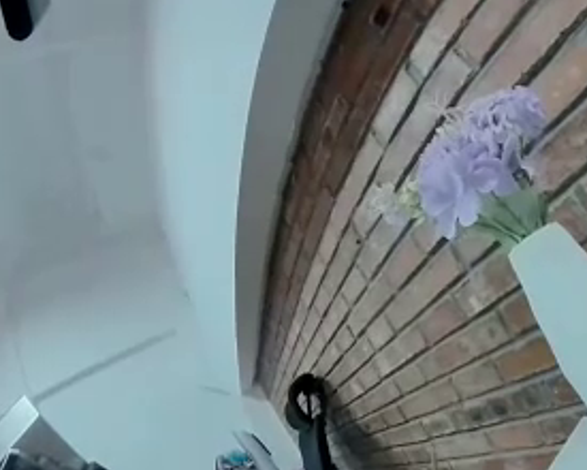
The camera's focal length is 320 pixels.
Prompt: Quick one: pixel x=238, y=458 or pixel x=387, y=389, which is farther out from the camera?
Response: Pixel x=238, y=458.

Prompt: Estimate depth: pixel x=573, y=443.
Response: 205 millimeters.

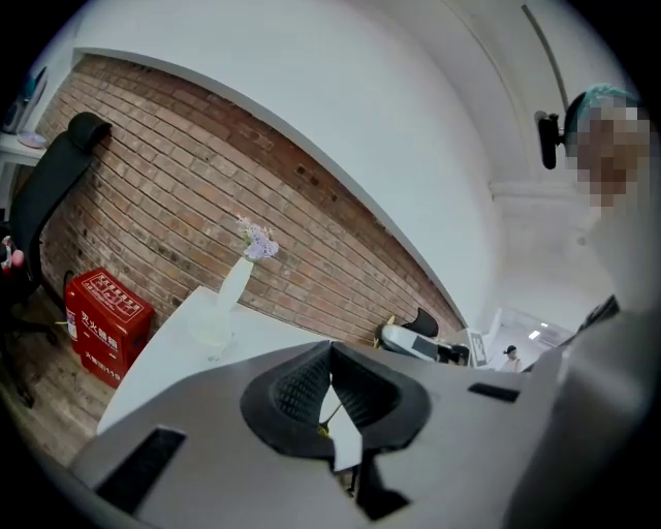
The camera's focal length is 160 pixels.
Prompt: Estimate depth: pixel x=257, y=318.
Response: 614 millimeters.

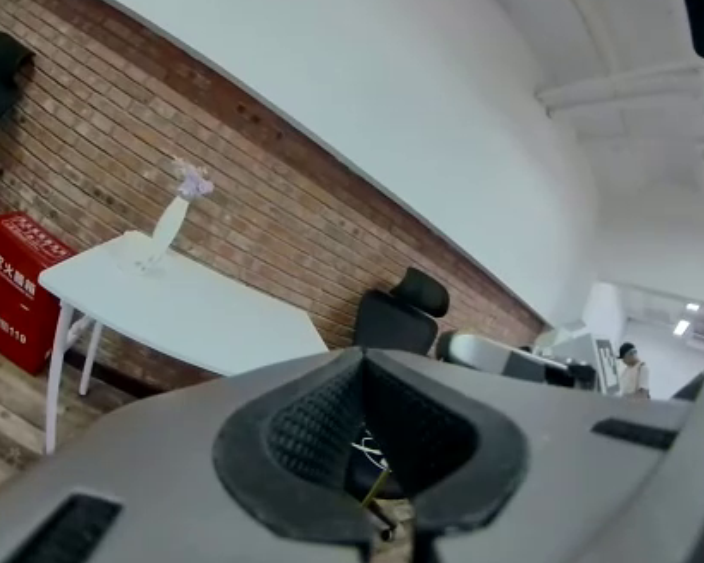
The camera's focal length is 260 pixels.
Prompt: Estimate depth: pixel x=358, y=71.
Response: 860 millimeters.

